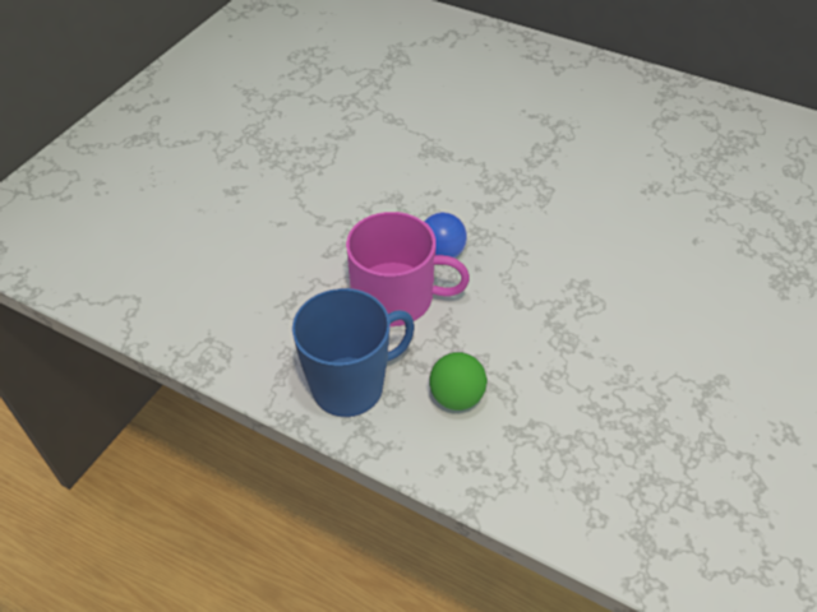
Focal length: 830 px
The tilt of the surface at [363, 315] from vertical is 4°.
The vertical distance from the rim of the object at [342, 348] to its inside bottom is 10 centimeters.
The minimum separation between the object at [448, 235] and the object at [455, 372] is 15 centimeters.
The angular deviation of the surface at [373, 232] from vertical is 1°.
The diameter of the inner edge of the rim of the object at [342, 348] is 9 centimeters.
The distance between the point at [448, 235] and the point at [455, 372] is 19 centimeters.
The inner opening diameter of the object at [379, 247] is 9 centimeters.
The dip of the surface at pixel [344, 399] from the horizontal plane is 84°.
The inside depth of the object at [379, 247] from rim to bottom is 8 centimeters.
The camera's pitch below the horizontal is 50°.
